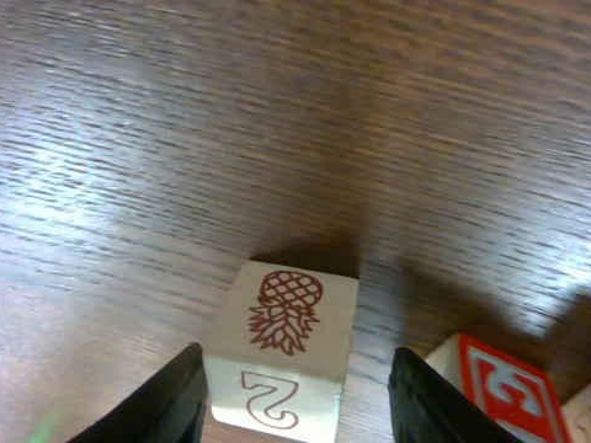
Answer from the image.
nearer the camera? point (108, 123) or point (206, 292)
point (108, 123)
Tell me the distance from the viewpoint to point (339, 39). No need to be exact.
about 7 cm
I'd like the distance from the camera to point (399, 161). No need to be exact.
about 8 cm
